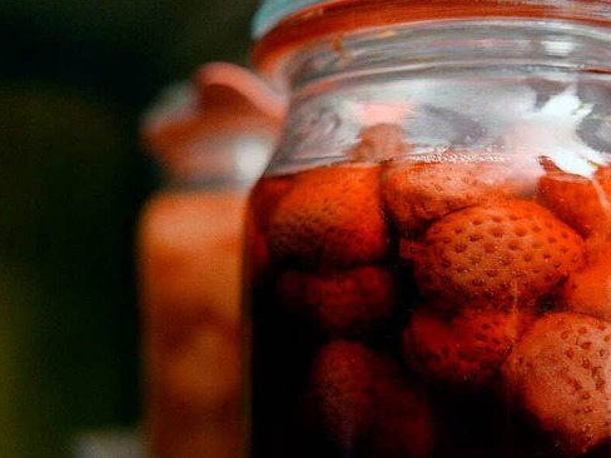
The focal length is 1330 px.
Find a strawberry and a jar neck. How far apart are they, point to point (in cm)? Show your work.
Strawberry: pixel (493, 255), depth ≈ 26.9 cm
Jar neck: pixel (482, 94), depth ≈ 29.6 cm
Gap across the image ≈ 3.5 cm
Depth gap = 29.6 - 26.9 = 2.7 cm
Total distance = √(gap across the image² + depth gap²) = √(3.5² + 2.7²) = 4.4 cm
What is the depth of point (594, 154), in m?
0.287
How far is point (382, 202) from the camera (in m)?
0.281
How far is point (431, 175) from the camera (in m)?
0.277
